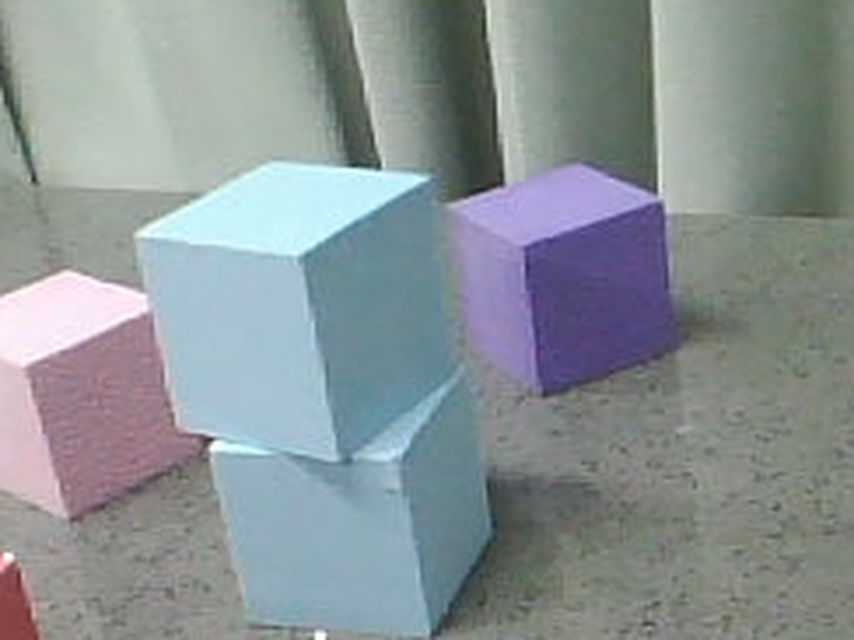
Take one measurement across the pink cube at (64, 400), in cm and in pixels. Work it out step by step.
Real size: about 8.4 cm
Edges: (21, 286), (104, 502)
Size in the image = sqrt((104 - 21)^2 + (502 - 286)^2) = 231 px
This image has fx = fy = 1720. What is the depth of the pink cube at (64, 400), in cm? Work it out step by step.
Distance = focal length * real size / size in the image = 1720 * 8.4 / 231 = 62.5 cm
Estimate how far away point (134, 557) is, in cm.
56.2
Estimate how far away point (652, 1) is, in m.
0.74
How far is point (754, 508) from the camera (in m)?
0.54
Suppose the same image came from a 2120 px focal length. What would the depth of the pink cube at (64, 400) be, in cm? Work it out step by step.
Distance = focal length * real size / size in the image = 2120 * 8.4 / 231 = 77.1 cm
